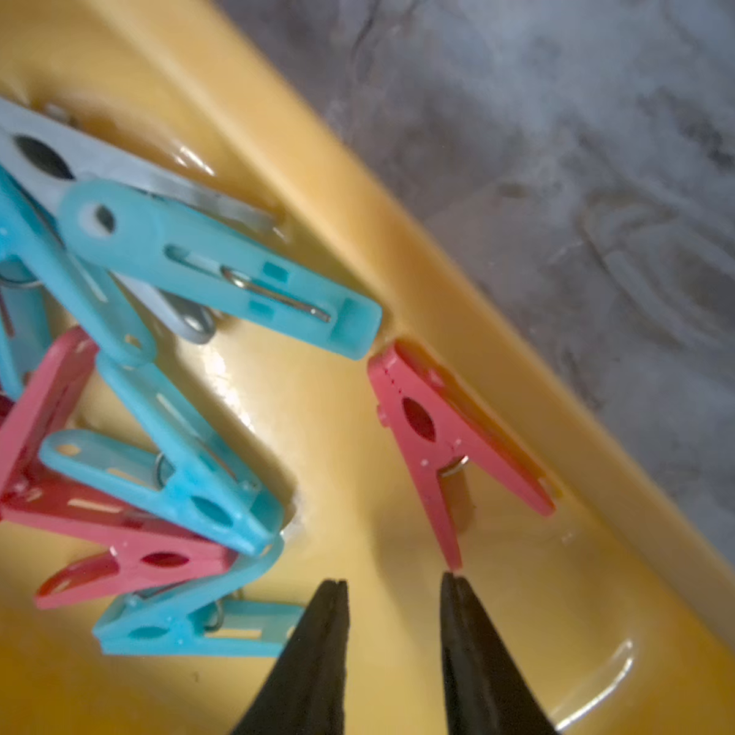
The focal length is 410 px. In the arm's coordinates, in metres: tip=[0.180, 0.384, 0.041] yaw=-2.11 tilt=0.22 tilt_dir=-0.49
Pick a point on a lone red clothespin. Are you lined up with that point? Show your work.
Lone red clothespin: pixel (426, 425)
Going straight down, the gripper lands at: (399, 543)
Gap right in the picture ≈ 0.006 m
Gap up in the picture ≈ 0.035 m
Picture right, in the arm's axes = (cos(yaw), sin(yaw)) = (cos(-2.11), sin(-2.11)) = (-0.513, -0.858)
Picture up, in the arm's axes = (-sin(yaw), cos(yaw)) = (0.858, -0.513)
Move = gap right × picture right + gap up × picture up = 0.006 × (-0.513, -0.858) + 0.035 × (0.858, -0.513) = (0.027, -0.023) m
New position = tip + move = (0.180, 0.384) + (0.027, -0.023) = (0.207, 0.361) m
Distance to move = √(0.027² + (-0.023)²) = 0.035 m
Lined up (within 0.02 m)? 0.035 ≥ 0.02, so no
